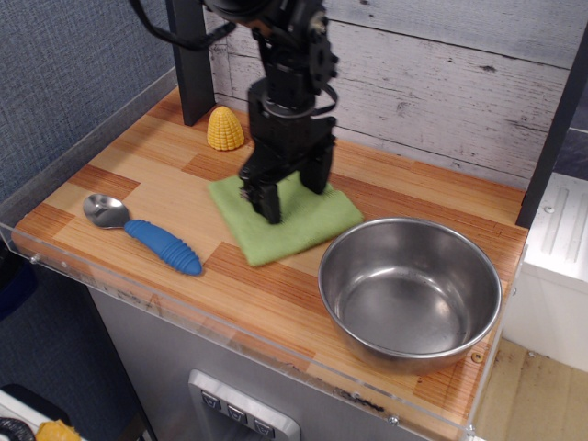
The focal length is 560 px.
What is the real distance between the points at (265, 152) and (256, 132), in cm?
2.0
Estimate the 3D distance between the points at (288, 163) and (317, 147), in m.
0.03
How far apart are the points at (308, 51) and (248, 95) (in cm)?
7.9
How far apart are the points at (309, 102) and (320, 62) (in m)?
0.03
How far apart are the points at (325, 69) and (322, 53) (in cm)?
1.6
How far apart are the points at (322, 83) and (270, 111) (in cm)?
4.3
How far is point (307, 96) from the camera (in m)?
0.41
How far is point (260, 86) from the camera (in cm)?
42.9
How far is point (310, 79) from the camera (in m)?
0.39
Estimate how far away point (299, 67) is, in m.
0.38
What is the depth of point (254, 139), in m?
0.45
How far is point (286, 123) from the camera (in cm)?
41.4
